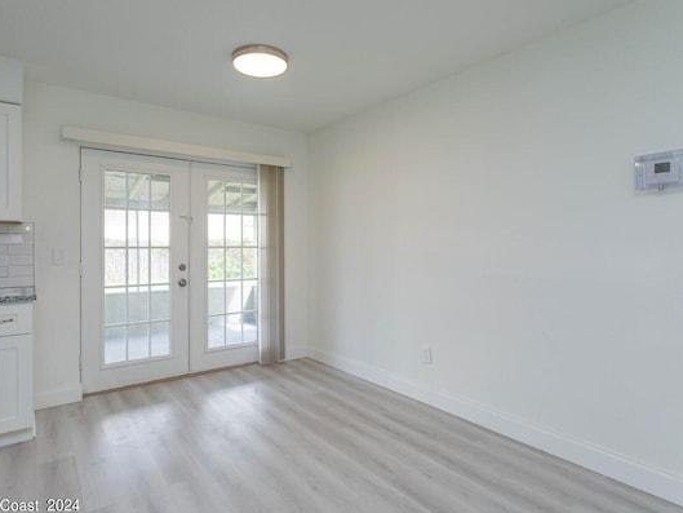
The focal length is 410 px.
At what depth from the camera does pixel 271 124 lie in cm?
429

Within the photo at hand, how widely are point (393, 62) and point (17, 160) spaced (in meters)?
2.71

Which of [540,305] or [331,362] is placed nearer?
[540,305]

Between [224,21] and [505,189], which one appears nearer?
[224,21]

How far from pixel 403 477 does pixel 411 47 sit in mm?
2618

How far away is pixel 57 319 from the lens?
316cm

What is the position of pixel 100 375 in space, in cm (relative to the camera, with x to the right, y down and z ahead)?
(-208, 102, 340)

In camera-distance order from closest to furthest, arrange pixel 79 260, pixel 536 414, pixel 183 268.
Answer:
pixel 536 414 < pixel 79 260 < pixel 183 268

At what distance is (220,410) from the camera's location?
3.12m

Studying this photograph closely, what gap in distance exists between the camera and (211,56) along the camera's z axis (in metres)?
2.74

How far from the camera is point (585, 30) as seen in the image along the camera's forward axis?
2460 millimetres

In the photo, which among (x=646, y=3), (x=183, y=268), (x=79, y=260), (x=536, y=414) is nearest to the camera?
(x=646, y=3)

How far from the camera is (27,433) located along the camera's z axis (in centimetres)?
256

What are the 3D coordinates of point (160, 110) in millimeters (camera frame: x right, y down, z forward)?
(-1669, -1342, 3664)

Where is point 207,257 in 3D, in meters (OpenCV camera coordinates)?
(-1.34, 0.01, 4.00)

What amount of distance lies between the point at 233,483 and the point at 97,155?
282 centimetres

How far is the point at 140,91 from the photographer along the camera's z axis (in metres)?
3.29

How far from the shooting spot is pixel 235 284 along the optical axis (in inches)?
168

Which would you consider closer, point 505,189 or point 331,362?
point 505,189

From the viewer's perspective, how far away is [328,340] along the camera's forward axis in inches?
174

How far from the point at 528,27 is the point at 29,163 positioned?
362 centimetres

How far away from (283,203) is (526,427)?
3021 millimetres

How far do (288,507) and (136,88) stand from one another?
3204mm
